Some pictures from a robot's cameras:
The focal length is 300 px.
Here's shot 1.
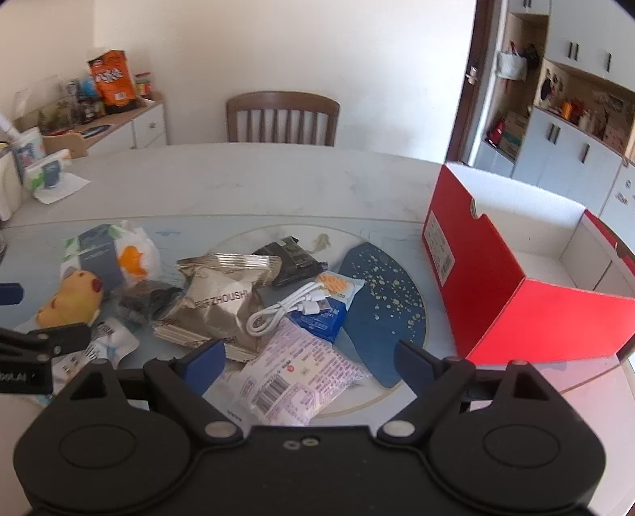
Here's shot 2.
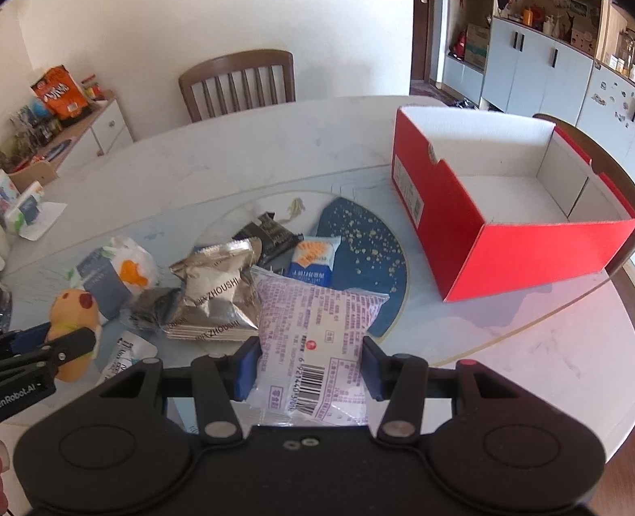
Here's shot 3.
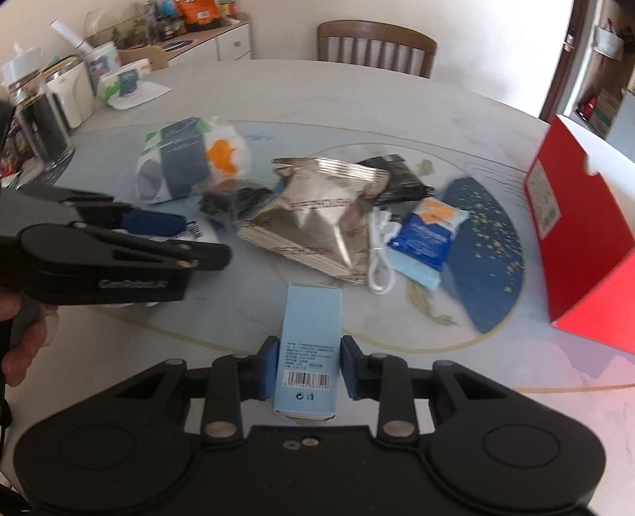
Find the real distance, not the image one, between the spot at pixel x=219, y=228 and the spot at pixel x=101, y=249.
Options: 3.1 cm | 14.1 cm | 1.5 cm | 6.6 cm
14.1 cm
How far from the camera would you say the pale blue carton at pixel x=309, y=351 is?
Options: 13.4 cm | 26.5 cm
13.4 cm
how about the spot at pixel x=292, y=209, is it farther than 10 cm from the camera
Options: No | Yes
Yes
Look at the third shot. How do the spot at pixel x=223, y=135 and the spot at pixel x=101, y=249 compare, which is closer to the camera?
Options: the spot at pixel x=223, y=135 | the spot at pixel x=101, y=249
the spot at pixel x=101, y=249
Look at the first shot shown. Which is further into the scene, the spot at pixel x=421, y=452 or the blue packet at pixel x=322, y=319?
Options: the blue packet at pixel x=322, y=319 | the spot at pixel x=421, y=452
the blue packet at pixel x=322, y=319
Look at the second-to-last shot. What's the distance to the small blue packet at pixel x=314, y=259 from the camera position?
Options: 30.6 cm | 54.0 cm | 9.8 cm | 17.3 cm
30.6 cm
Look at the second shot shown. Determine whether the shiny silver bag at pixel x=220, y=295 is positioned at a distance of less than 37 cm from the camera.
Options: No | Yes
Yes
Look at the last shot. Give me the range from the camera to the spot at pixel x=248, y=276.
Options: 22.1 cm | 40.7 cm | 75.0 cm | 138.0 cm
22.1 cm
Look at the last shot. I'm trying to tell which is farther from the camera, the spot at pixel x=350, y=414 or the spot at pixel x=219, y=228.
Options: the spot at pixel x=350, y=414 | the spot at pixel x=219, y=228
the spot at pixel x=219, y=228
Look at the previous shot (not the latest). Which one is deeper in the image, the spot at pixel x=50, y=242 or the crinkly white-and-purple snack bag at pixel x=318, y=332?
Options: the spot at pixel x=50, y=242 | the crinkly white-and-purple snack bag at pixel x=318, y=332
the spot at pixel x=50, y=242
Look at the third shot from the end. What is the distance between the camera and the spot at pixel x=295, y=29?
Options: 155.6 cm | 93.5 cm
93.5 cm
